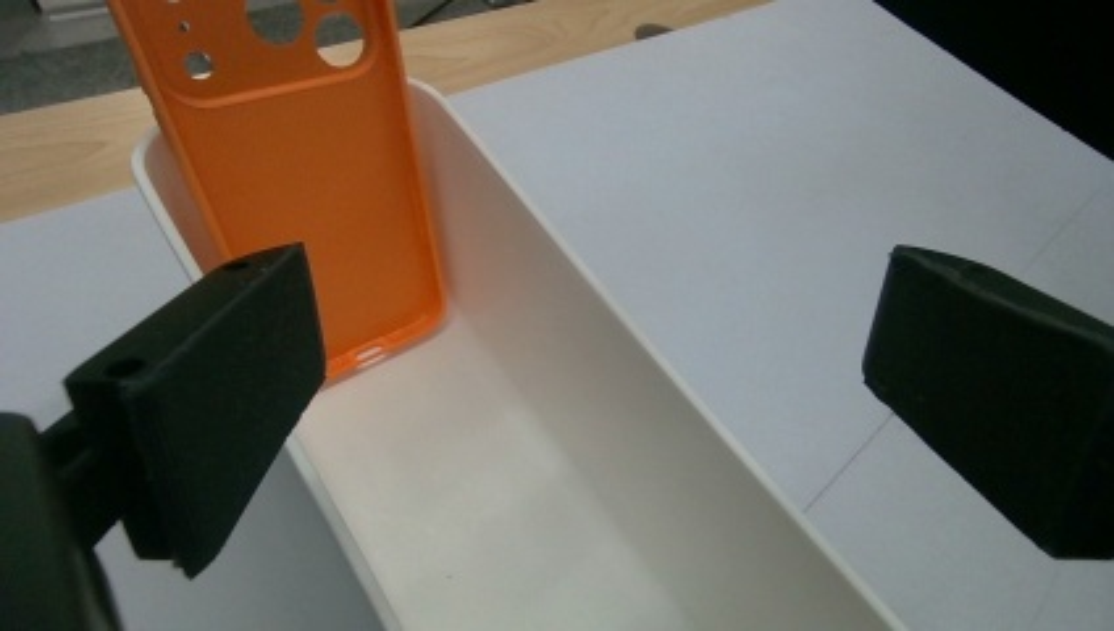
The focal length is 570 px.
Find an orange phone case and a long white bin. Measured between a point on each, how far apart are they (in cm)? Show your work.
Orange phone case: at (308, 172), depth ≈ 19.4 cm
Long white bin: at (553, 435), depth ≈ 23.2 cm
Difference in the image plane ≈ 12.8 cm
Depth difference = 23.2 - 19.4 = 3.8 cm
Distance = sqrt(difference in the image plane^2 + depth difference^2) = sqrt(12.8^2 + 3.8^2) = 13.4 cm
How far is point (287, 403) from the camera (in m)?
0.08
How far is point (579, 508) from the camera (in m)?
0.22
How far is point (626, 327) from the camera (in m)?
0.16
